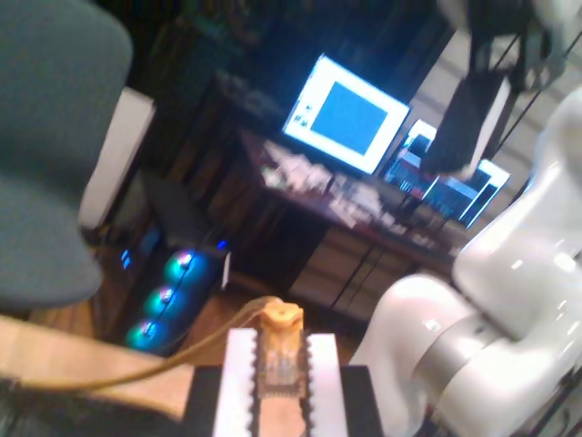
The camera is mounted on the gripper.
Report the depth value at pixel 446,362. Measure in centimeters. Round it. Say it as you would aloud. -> Fifty-five centimetres
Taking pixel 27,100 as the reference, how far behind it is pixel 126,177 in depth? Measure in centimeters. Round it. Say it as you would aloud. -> One hundred seven centimetres
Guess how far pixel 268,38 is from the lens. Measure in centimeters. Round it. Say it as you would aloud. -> Two hundred sixty-eight centimetres
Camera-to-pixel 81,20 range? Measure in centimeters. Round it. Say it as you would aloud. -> One hundred sixteen centimetres
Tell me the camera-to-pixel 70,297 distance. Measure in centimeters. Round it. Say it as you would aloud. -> One hundred twenty-one centimetres
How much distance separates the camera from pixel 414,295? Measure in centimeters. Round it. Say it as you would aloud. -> Fifty-nine centimetres
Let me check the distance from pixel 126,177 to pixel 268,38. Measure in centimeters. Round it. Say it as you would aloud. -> Ninety-eight centimetres
